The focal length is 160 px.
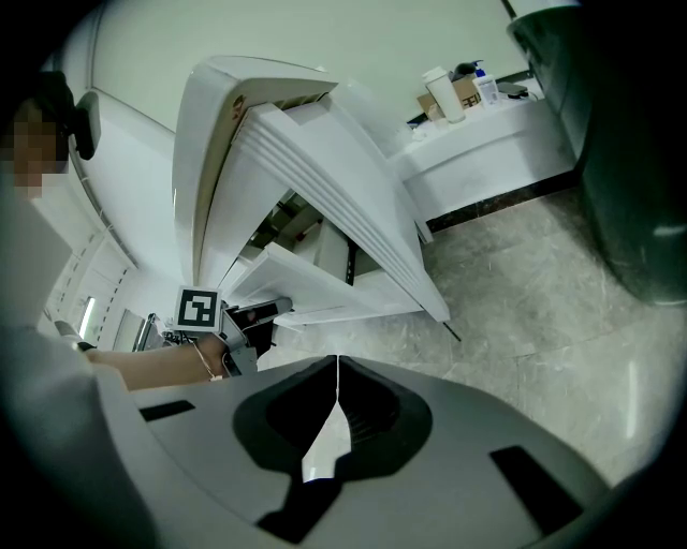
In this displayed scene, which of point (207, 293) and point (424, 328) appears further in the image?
point (424, 328)

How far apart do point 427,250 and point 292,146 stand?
74.1cm

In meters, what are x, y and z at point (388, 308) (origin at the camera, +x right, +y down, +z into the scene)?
(0.140, 0.091, 0.479)

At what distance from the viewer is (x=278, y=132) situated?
4.63 inches

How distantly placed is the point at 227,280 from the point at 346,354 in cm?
64.0

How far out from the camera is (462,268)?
57.4cm

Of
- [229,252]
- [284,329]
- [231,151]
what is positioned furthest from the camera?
[284,329]

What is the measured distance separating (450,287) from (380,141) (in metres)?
0.618

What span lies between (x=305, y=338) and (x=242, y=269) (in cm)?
77.6

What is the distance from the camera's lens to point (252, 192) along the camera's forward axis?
185 mm

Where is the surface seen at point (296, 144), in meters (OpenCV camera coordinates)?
(-0.044, -0.132, 0.130)

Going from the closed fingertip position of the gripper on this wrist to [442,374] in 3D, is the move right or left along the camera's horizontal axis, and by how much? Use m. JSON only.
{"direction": "right", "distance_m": 0.363}

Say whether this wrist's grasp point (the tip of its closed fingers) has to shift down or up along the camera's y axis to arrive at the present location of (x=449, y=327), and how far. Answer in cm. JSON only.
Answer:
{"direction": "down", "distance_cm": 13.1}

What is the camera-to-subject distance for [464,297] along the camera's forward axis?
0.530m

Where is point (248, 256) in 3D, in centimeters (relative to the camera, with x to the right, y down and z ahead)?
(-24.0, -5.6, 38.2)

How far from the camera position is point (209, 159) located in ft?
0.390

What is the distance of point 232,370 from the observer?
19.2cm

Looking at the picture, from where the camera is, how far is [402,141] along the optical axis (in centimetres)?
45.6

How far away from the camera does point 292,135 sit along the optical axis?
0.125 meters

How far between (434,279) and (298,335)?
95.0 cm

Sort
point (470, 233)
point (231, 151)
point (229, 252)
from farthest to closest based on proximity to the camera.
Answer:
point (470, 233) → point (229, 252) → point (231, 151)

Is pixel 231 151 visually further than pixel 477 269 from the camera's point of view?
No

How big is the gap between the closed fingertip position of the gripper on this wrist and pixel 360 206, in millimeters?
166

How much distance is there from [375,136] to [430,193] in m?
0.304

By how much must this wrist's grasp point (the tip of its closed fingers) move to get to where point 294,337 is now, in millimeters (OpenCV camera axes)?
(-347, 388, 1043)

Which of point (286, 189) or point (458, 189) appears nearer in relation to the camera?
point (286, 189)

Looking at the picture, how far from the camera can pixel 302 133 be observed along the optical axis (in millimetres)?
135
